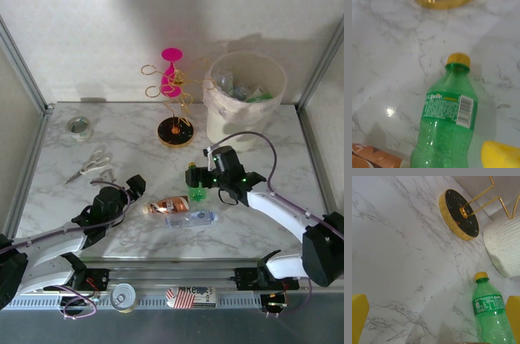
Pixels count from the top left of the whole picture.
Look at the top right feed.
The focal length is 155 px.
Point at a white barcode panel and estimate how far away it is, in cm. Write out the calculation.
Location: (464, 110)
Endpoints: (462, 126), (467, 97)
Size in pixels = √((467 − 462)² + (126 − 97)²) = 29 px
Physical size ≈ 3.1 cm
Depth = focal length × physical size ÷ size in pixels = 155 × 3.1 ÷ 29 = 16.6 cm
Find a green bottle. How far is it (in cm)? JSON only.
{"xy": [444, 150], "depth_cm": 15.3}
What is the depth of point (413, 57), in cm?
25.6
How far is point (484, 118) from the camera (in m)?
0.195
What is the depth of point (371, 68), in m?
0.279
